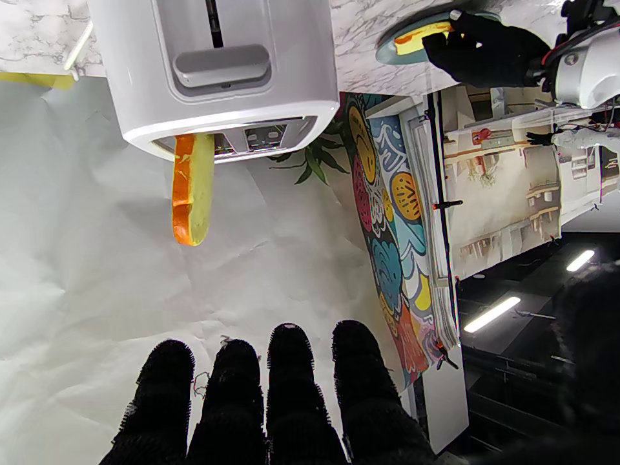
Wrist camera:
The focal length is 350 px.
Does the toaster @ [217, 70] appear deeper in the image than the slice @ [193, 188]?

no

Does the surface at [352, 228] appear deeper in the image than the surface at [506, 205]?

no

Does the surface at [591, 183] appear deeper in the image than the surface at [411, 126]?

yes

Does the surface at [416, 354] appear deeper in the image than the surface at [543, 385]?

no

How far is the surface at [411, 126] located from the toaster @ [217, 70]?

roughly 4.4 ft

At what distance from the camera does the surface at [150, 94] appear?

roughly 0.6 ft

